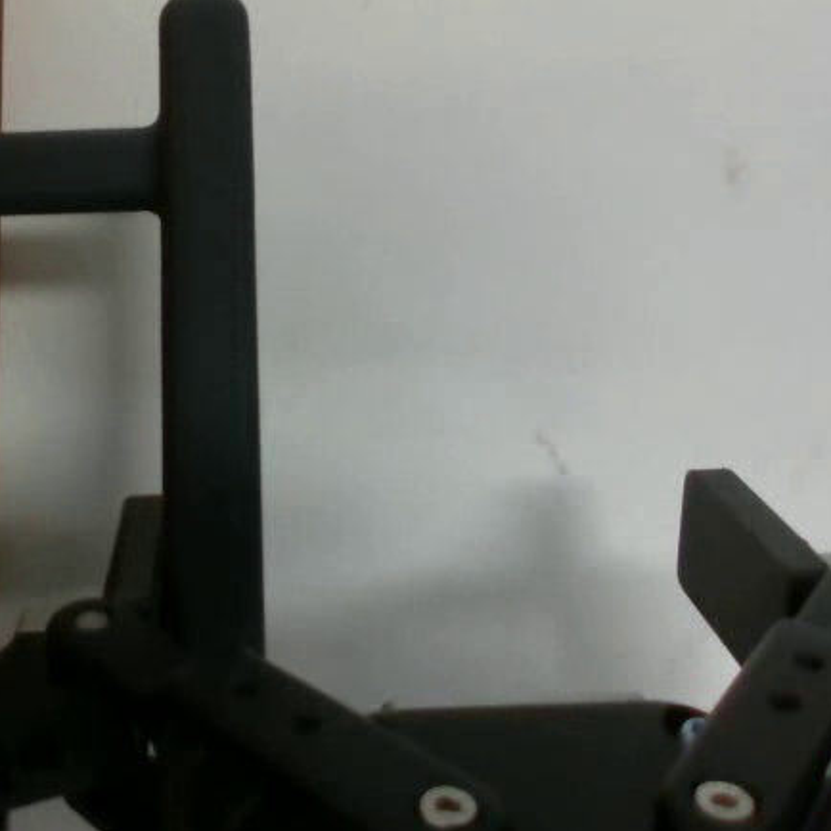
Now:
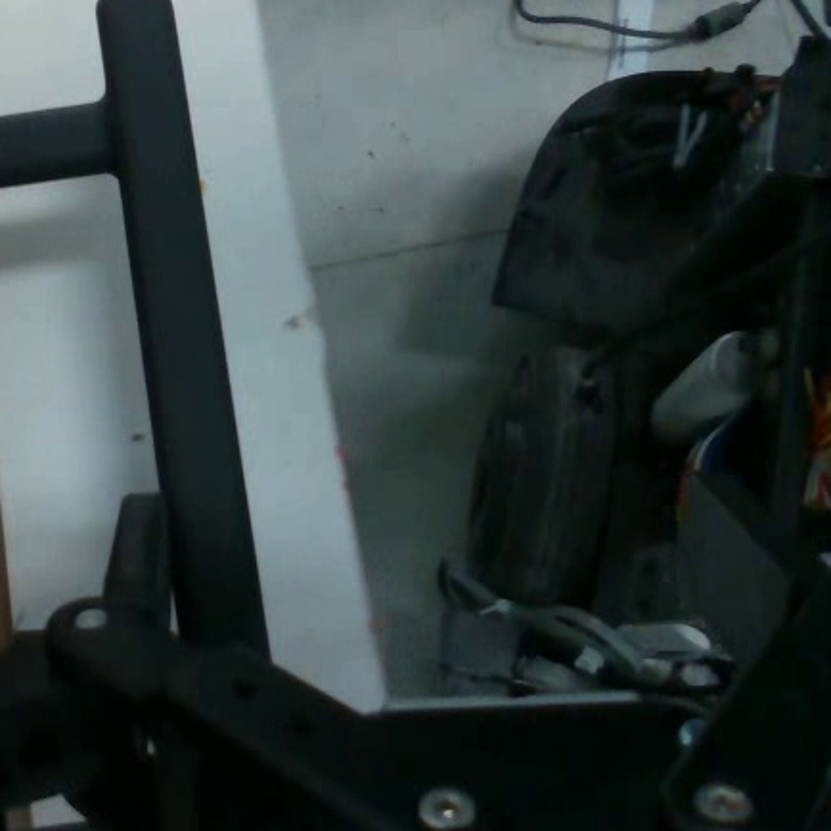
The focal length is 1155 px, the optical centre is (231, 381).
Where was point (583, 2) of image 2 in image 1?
out of view
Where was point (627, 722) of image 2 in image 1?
on the gripper
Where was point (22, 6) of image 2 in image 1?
out of view
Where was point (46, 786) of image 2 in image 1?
on the gripper
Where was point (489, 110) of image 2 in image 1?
out of view
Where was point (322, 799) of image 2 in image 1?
on the gripper
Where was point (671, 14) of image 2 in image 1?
out of view
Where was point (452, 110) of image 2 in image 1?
out of view
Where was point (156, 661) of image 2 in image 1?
on the gripper
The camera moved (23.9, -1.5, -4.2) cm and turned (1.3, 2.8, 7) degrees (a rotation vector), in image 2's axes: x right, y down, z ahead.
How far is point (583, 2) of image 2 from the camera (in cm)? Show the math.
In image 1: out of view, so can't triangulate
Depth by eye ~ 73.8 cm
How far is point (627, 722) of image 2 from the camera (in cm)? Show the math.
In image 1: it moves with the camera, so can't triangulate
Depth by eye ~ 11.5 cm
